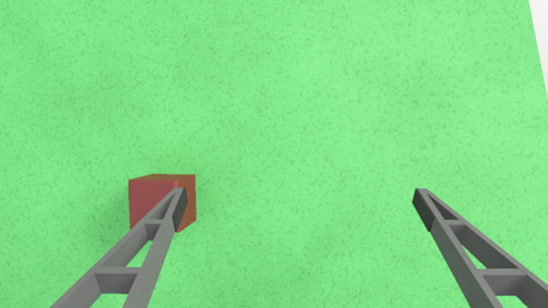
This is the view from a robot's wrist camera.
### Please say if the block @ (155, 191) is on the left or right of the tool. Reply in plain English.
left

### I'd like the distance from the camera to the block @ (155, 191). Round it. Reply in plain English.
About 18 cm.

